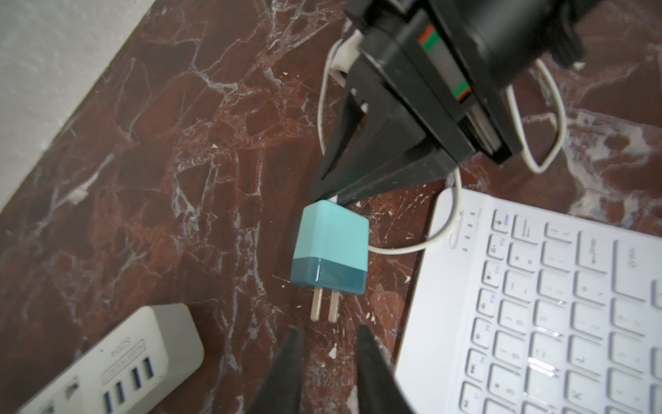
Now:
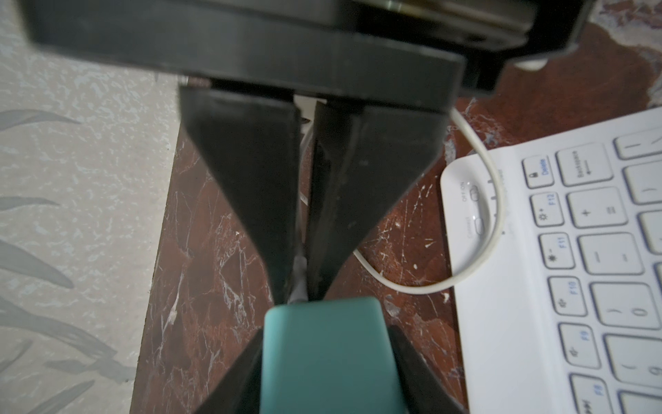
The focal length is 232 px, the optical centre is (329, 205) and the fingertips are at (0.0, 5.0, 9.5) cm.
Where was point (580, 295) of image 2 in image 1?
[494, 304]
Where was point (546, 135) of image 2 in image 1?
[514, 201]
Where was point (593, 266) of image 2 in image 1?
[508, 290]
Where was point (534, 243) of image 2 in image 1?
[481, 264]
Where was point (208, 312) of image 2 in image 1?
[142, 209]
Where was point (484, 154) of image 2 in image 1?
[474, 193]
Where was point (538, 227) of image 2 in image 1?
[487, 256]
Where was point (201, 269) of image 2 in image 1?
[147, 162]
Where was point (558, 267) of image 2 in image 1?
[489, 284]
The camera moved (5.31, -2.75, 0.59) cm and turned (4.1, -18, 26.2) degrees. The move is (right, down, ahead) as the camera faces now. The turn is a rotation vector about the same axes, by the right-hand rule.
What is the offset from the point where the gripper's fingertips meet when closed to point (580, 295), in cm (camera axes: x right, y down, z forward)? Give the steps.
Match in image 1: (494, 304)
Lens distortion: small
With the camera's turn undone = (494, 304) rotated by (-4.1, 18, -26.2) degrees = (699, 226)
Disparity in x = 699 - 580 = 119 px
Pixels from centre = 699 - 329 = 370 px
Depth = (focal length * move right - pixels from centre * move ahead) / disparity = (232 * 5.31 - 370 * 0.59) / 119 = (1231.92 - 218.3) / 119 = 1013.62 / 119 = 8.5 cm
Right of the camera: about 9.2 cm
Down from the camera: about 3.1 cm
From the fingertips = (right, down, depth) - fingertips = (9.2, 3.1, 8.5) - (0.0, 5.0, 9.5) = (9.2, -1.9, -1.0) cm
Between the fingers? no
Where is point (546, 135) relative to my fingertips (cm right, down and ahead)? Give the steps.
Match in image 1: (514, 201)
Lens distortion: small
With the camera's turn undone = (514, 201) rotated by (-4.1, 18, -26.2) degrees = (643, 86)
Disparity in x = 643 - 546 = 97 px
Pixels from centre = 643 - 329 = 314 px
Depth = (focal length * move right - pixels from centre * move ahead) / disparity = (232 * 5.31 - 314 * 0.59) / 97 = (1231.92 - 185.26) / 97 = 1046.66 / 97 = 10.8 cm
Right of the camera = (x - centre x) * depth / focal length = (546 - 329) * 10.8 / 232 = 10.1 cm
Down from the camera = (y - centre y) * depth / focal length = (135 - 205) * 10.8 / 232 = -3.3 cm
From the fingertips = (right, down, depth) - fingertips = (10.1, -3.3, 10.8) - (0.0, 5.0, 9.5) = (10.1, -8.3, 1.3) cm
Between the fingers? no
